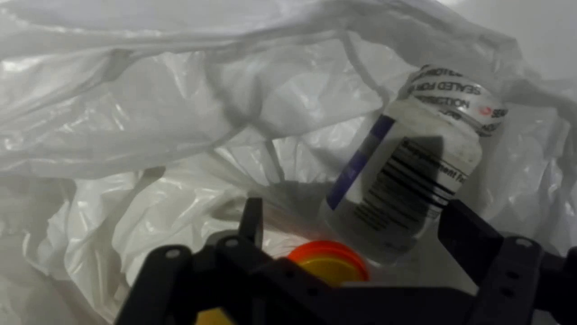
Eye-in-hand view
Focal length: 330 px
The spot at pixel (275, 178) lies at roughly 0.18 metres from the camera.
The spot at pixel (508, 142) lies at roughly 0.13 metres from the camera.
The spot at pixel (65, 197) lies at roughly 0.18 metres from the camera.
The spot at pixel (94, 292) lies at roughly 0.18 metres from the camera.
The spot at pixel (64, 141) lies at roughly 0.13 metres from the camera.
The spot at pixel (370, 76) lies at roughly 0.15 metres from the camera.
